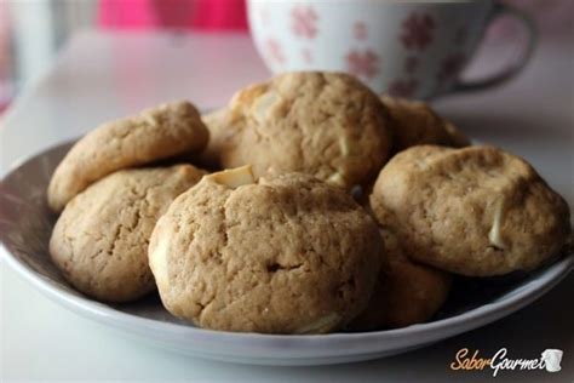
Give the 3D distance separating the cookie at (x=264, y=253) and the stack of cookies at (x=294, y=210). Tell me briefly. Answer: The distance is about 2.0 centimetres.
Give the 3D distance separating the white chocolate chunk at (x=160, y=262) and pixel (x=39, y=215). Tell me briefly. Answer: The distance is about 8.9 centimetres.
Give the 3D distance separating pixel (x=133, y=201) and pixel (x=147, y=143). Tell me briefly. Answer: The distance is about 2.1 centimetres.
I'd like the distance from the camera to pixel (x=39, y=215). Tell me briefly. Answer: Close to 44.7 centimetres.
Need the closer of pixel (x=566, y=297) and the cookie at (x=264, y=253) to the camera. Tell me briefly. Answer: The cookie at (x=264, y=253).
